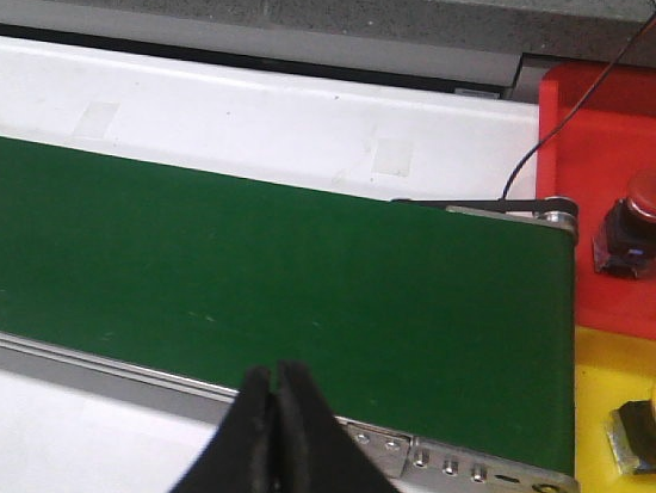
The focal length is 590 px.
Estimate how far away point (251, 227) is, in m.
0.38
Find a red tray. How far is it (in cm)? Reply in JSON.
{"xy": [588, 162], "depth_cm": 47.2}
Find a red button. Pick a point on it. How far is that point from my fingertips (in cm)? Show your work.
Where the fingertips would meet: at (285, 411), depth ≈ 11.7 cm
Red button: at (641, 186), depth ≈ 36.1 cm
Ahead = object depth − fingertip depth = 36.1 − 11.7 = 24.4 cm
Right of the fingertips ≈ 22.3 cm
Down from the fingertips ≈ -7.0 cm
Distance = √(ahead² + right² + down²) = √(24.4² + 22.3² + (-7.0)²) = 33.8 cm
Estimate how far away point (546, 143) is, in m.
0.45
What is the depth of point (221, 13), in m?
0.53
